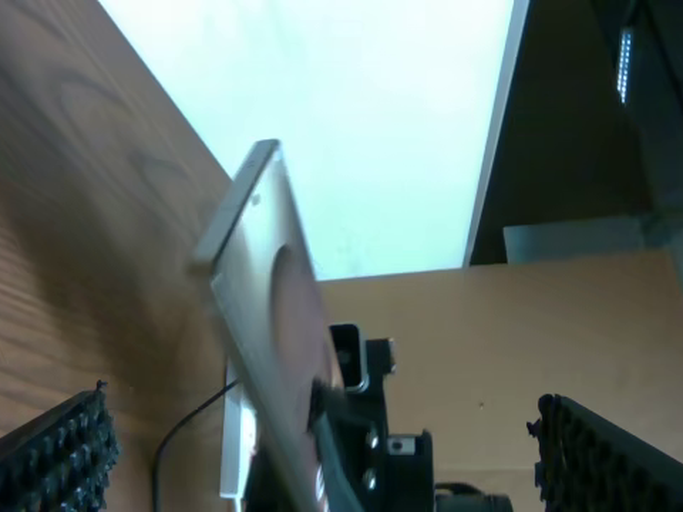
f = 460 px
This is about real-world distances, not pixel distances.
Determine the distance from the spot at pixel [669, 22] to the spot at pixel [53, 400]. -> 3338 millimetres
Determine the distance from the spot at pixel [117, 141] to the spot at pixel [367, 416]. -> 328 millimetres
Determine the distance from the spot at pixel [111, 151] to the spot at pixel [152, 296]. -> 139 millimetres
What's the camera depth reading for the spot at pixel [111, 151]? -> 397 millimetres
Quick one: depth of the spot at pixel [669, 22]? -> 2565 millimetres
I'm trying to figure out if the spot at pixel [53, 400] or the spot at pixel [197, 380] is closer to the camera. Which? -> The spot at pixel [53, 400]
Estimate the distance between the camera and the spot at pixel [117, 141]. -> 406 millimetres
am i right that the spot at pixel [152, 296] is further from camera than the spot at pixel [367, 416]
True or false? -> True
